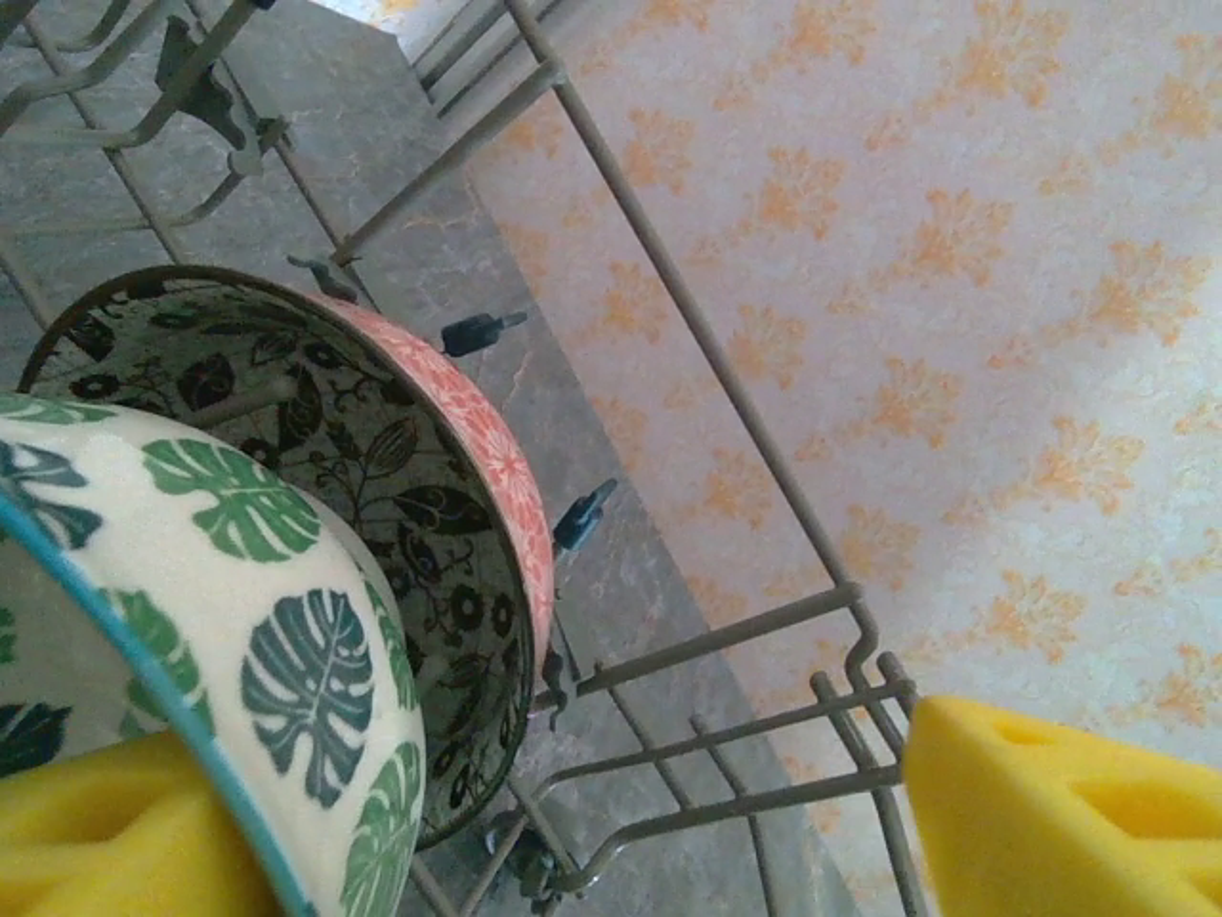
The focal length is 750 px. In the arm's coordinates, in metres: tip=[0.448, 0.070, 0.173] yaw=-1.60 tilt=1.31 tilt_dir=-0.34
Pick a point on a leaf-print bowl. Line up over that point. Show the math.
Leaf-print bowl: at (235, 629)
Going straight down, the gripper lands at: (116, 898)
Offset right in the image ~ -0.048 m (as if seen from straight overhead; perspective puts the point's pixel right of the landing spot)
Offset up in the image ~ -0.004 m
Image right, in the arm's axes = (cos(yaw), sin(yaw)) = (cos(-1.60), sin(-1.60)) = (-0.029, -1.000)
Image up, in the arm's axes = (-sin(yaw), cos(yaw)) = (1.000, -0.029)
Move = offset right * image right + offset up * image up = -0.048 * (-0.029, -1.000) + (-0.004) * (1.000, -0.029) = (-0.003, 0.048) m
Goal = tip + move = (0.448, 0.070) + (-0.003, 0.048) = (0.445, 0.118) m
Length of the move = sqrt((-0.003)**2 + 0.048**2) = 0.048 m
Lined up before moving (within 0.02 m)? 0.048 >= 0.02, so no
